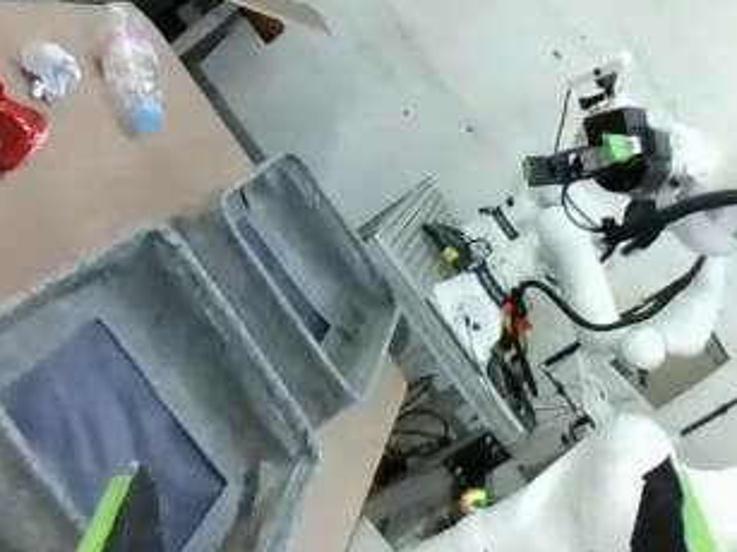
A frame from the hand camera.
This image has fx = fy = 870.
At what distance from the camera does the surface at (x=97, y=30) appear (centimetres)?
approximately 88.3 centimetres
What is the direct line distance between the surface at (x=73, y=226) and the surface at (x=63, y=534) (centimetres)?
approximately 34.9 centimetres
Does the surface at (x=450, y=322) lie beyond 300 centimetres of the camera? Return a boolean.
false
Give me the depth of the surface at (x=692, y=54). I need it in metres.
approximately 3.388 metres
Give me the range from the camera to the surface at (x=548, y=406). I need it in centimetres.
approximately 248.5 centimetres
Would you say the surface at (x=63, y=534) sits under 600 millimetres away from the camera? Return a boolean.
true
